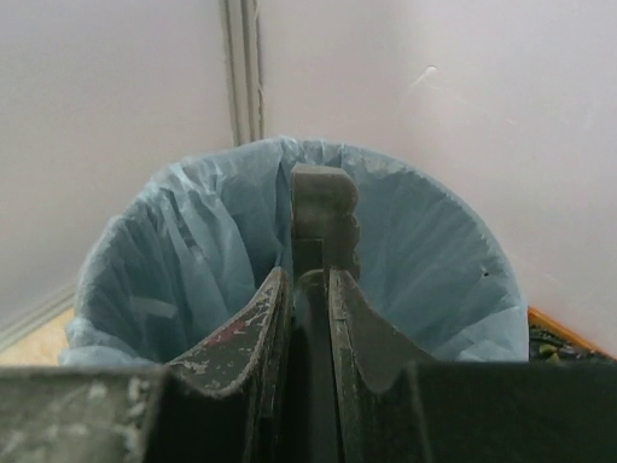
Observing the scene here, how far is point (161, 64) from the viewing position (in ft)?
1.788

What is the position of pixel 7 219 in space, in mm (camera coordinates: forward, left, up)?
(509, 318, 13)

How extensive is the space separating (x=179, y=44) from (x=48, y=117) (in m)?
0.166

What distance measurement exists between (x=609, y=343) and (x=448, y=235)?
310 millimetres

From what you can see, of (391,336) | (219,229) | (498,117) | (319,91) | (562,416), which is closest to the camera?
(562,416)

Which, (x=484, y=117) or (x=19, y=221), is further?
(x=19, y=221)

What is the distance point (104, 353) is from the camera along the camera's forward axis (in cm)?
22.7

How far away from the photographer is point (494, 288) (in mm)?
264

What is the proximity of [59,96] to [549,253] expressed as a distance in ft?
1.723

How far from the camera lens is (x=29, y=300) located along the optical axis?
22.45 inches

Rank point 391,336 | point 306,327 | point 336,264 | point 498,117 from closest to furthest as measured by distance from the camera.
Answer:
point 391,336, point 306,327, point 336,264, point 498,117

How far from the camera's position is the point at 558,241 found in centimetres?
46.3

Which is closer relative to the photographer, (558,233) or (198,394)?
(198,394)

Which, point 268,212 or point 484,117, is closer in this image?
point 268,212

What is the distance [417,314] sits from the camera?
32.9 centimetres

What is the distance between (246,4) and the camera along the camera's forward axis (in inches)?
22.04

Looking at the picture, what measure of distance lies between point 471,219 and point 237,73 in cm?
43.2

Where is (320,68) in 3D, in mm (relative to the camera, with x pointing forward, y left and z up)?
(558, -15, 194)

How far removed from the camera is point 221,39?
588 mm

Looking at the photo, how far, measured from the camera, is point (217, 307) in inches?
13.85

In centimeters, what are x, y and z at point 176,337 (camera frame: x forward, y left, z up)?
(33.7, 9.2, -7.4)

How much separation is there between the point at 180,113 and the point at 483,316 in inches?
18.55

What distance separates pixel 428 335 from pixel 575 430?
0.962ft
